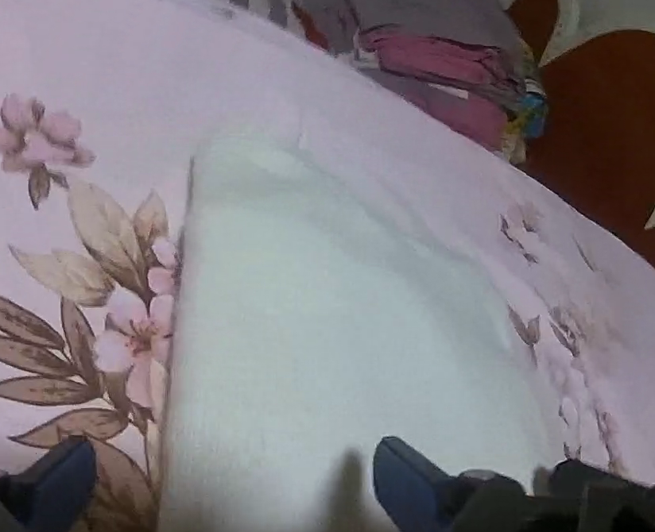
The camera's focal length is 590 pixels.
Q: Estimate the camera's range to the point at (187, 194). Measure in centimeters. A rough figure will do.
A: About 26cm
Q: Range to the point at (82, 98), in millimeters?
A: About 261mm
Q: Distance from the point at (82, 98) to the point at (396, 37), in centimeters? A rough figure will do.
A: About 116cm
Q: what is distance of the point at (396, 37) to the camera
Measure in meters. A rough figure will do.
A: About 1.29m
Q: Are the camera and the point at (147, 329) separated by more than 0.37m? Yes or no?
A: No
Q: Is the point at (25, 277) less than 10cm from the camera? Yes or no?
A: No
